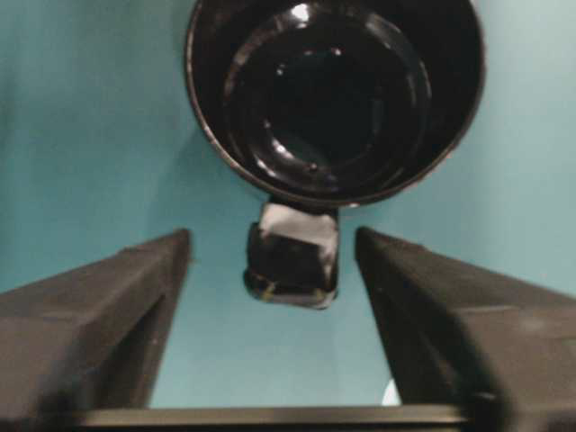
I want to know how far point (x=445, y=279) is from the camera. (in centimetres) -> Roughly 11 centimetres.
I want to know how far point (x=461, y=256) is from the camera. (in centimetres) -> Roughly 19 centimetres.
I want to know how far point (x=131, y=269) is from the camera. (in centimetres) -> Roughly 12 centimetres.
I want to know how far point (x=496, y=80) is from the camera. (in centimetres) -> Roughly 20 centimetres.
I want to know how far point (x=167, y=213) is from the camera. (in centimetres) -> Roughly 20 centimetres.
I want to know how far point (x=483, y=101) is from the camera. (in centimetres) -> Roughly 20 centimetres.
